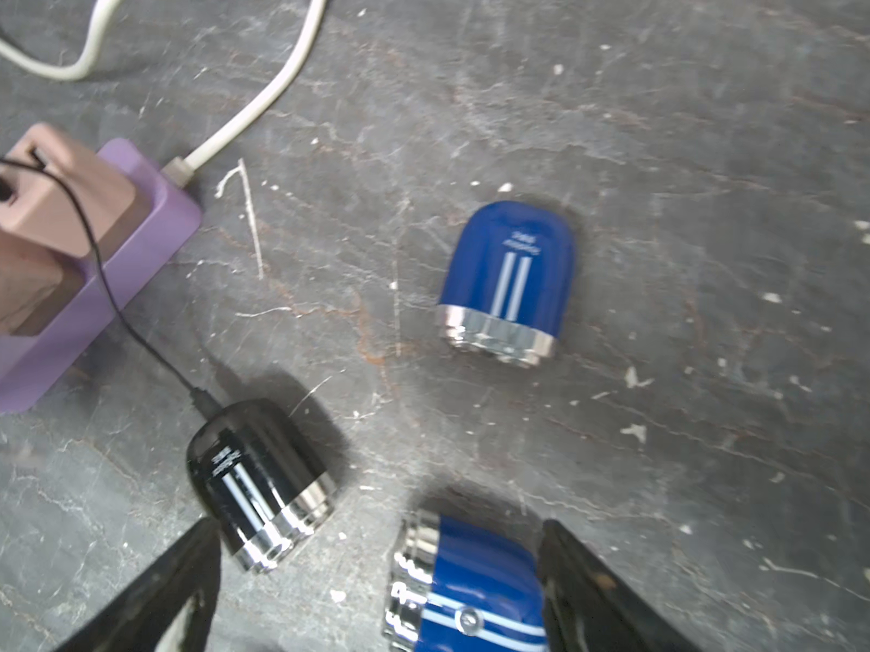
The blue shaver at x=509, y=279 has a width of 0.054 m.
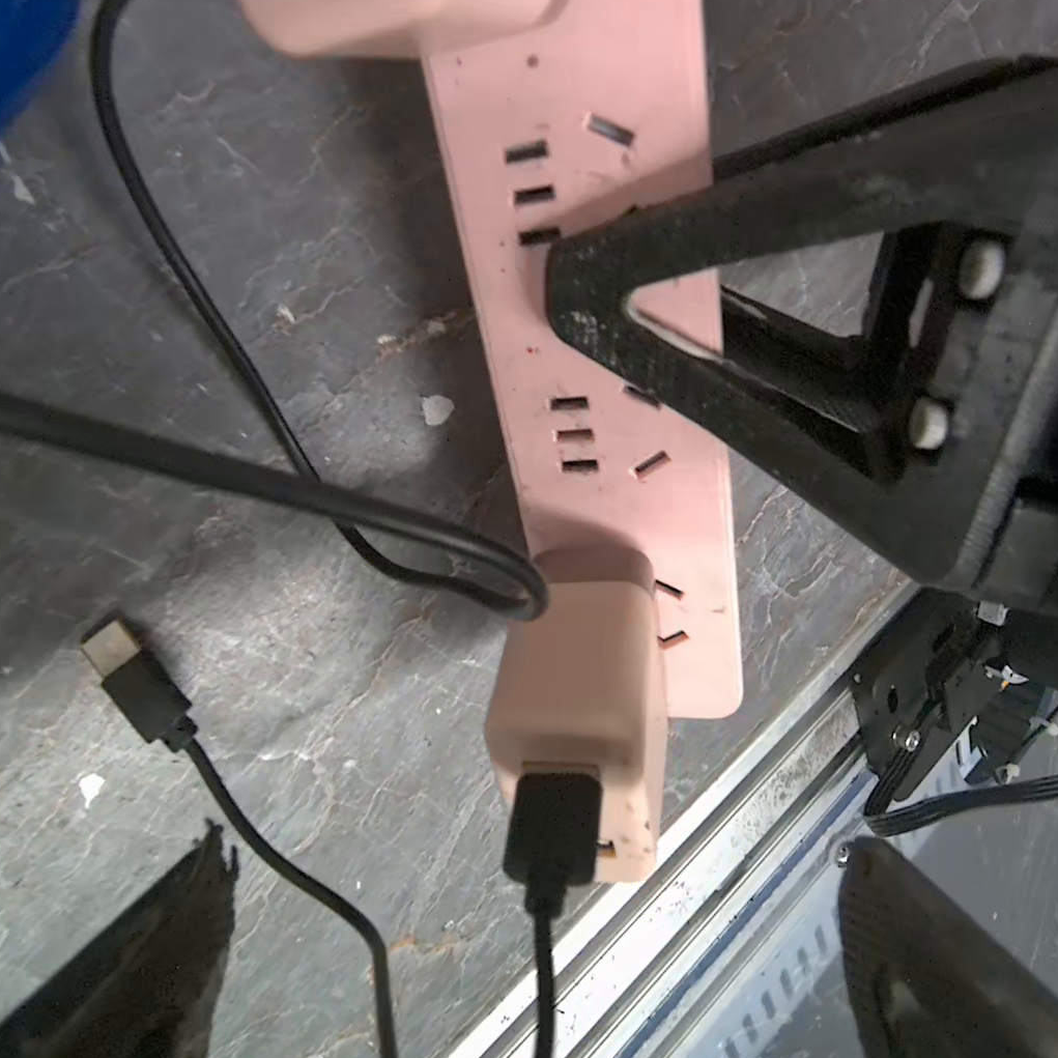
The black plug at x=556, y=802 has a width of 0.014 m.
